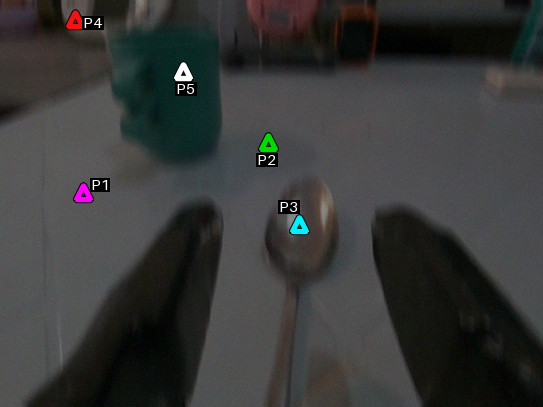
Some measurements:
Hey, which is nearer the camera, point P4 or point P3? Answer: point P3
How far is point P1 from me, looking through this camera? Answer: roughly 0.241 m
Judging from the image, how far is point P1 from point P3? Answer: roughly 0.162 m
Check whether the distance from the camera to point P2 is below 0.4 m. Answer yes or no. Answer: yes
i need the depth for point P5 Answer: roughly 0.232 m
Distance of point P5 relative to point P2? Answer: roughly 0.103 m
